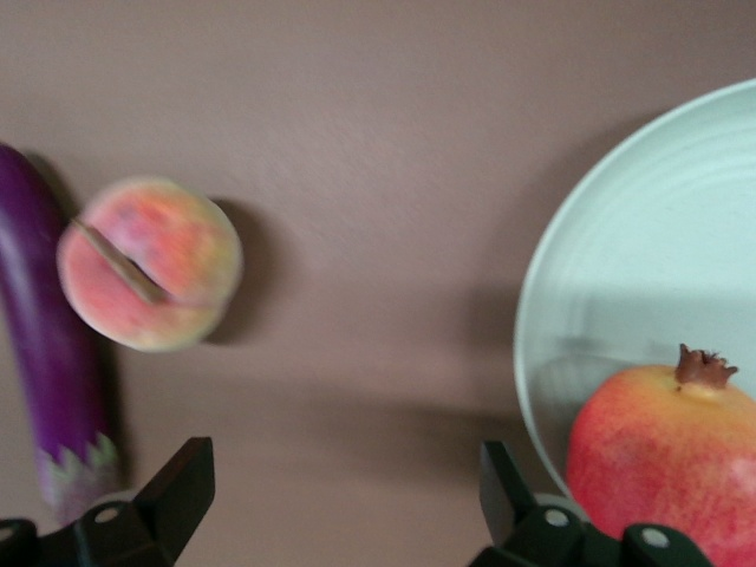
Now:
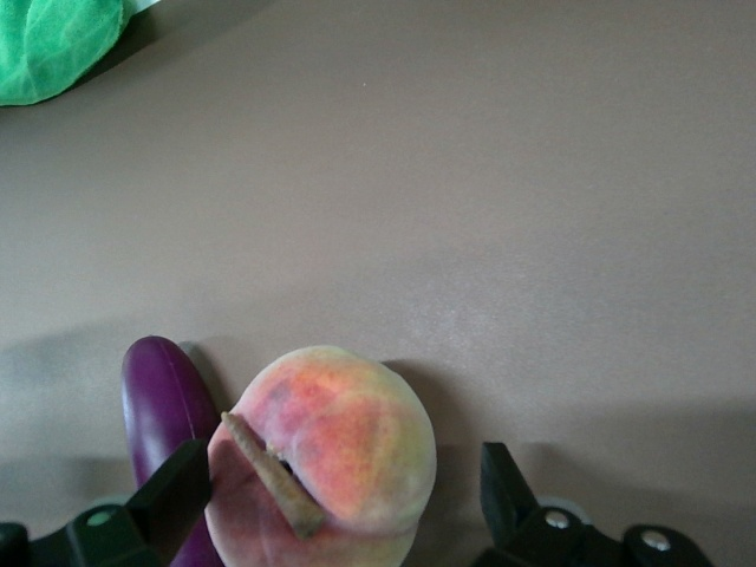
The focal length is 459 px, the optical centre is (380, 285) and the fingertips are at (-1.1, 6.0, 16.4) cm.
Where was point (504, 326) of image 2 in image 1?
[301, 179]
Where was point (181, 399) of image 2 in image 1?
[29, 203]
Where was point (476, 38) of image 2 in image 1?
out of view
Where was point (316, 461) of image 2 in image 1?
[157, 261]
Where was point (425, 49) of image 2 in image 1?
out of view
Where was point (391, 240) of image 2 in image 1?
[223, 93]
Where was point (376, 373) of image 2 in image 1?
[201, 206]
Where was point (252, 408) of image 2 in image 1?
[102, 221]
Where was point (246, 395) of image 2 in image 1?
[95, 210]
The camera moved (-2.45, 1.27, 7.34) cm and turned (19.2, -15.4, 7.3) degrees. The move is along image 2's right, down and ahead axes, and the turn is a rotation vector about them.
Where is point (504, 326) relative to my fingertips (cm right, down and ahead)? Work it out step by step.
Match in image 1: (301, 179)
Lens distortion: small
Corrected for the turn = (301, 179) rotated by (-19.2, 15.4, -7.3) degrees = (424, 338)
Shift in x = 424 - 504 = -80 px
Pixels from centre = 424 - 380 = 44 px
Depth = (focal length * move right - pixels from centre * move ahead) / shift = (459 * (-2.45) - 44 * 7.34) / (-80) = (-1124.55 - 322.96) / (-80) = -1447.51 / (-80) = 18.1 cm
Right of the camera = (x - centre x) * depth / focal length = (504 - 380) * 18.1 / 459 = 4.9 cm
Down from the camera = (y - centre y) * depth / focal length = (326 - 285) * 18.1 / 459 = 1.6 cm
Offset = (right, down, depth) - fingertips = (4.9, 1.6, 18.1) - (-1.1, 6.0, 16.4) = (6.0, -4.4, 1.7) cm
Would the fingertips close on that exact spot? no
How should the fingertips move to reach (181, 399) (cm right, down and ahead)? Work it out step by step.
Match in image 1: (29, 203)
Lens distortion: small, but the parallax is too slight for a reliable depth
Estimated depth ≈ 20.7 cm
Right of the camera = (x - centre x) * depth / focal length = (181 - 380) * 20.7 / 459 = -9.0 cm
Down from the camera = (y - centre y) * depth / focal length = (399 - 285) * 20.7 / 459 = 5.1 cm
Offset = (right, down, depth) - fingertips = (-9.0, 5.1, 20.7) - (-1.1, 6.0, 16.4) = (-7.9, -0.9, 4.3) cm
Would the fingertips close on that exact spot? no
